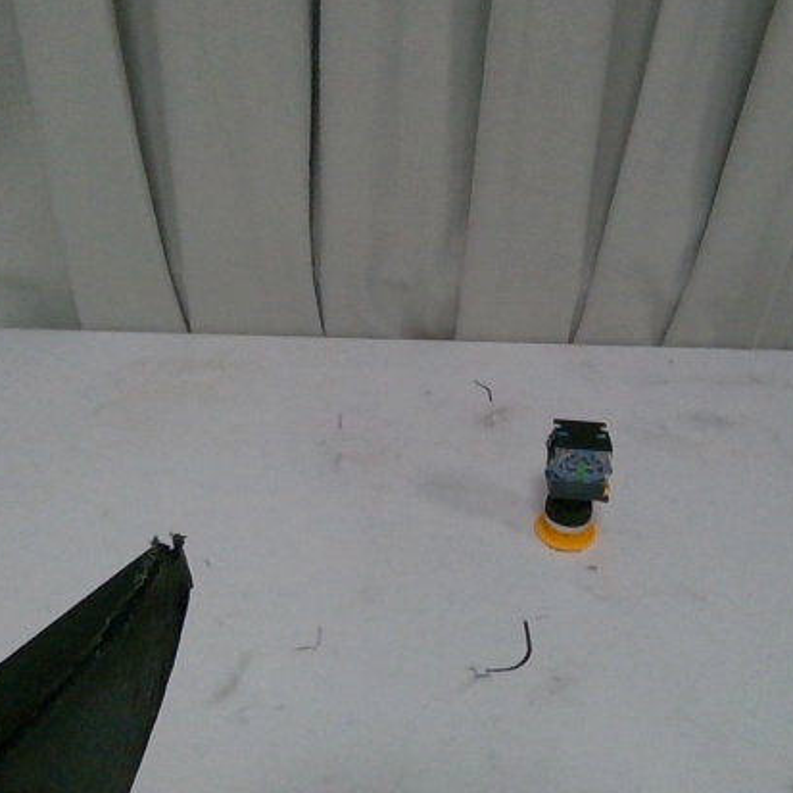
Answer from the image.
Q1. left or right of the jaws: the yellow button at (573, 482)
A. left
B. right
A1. B. right

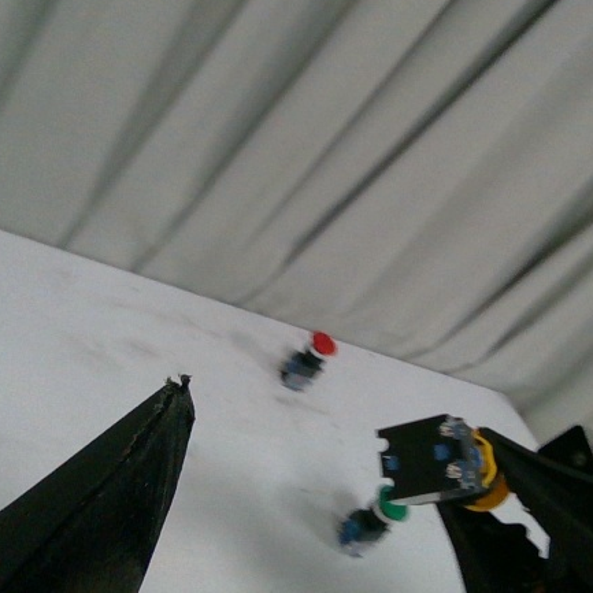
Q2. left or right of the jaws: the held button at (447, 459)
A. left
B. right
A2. B. right

